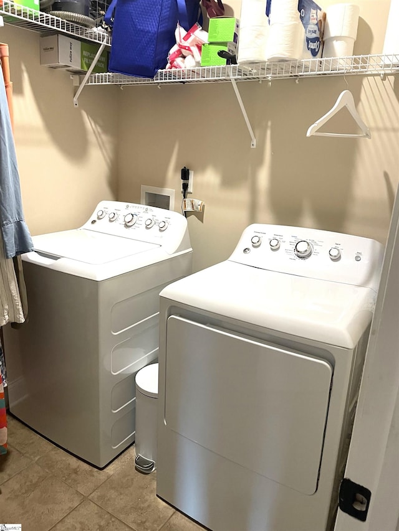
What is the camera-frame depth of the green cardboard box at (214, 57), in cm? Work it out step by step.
Edges: (201, 53), (236, 53)
Actual size parallel to the image plane ≈ 14.1 cm
Size in pixels = 236 - 201 = 35 px
Focal length ≈ 420 px
Distance from the camera = focal length · actual size / size in pixels = 420 · 14.1 / 35 = 169.2 cm
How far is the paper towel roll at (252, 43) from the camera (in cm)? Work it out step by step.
Edges: (252, 26), (252, 63)
Actual size parallel to the image plane ≈ 13.5 cm
Size in pixels = 63 - 26 = 37 px
Distance from the camera = focal length · actual size / size in pixels = 420 · 13.5 / 37 = 153.2 cm
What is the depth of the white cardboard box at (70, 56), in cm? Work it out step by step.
Edges: (39, 48), (108, 62)
Actual size parallel to the image plane ≈ 32.6 cm
Size in pixels = √((108 - 39)² + (62 - 48)²) = 70 px
Distance from the camera = focal length · actual size / size in pixels = 420 · 32.6 / 70 = 195.6 cm
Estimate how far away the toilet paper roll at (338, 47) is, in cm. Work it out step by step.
Edges: (323, 46), (354, 46)
Actual size parallel to the image plane ≈ 11.5 cm
Size in pixels = 354 - 323 = 31 px
Distance from the camera = focal length · actual size / size in pixels = 420 · 11.5 / 31 = 155.8 cm
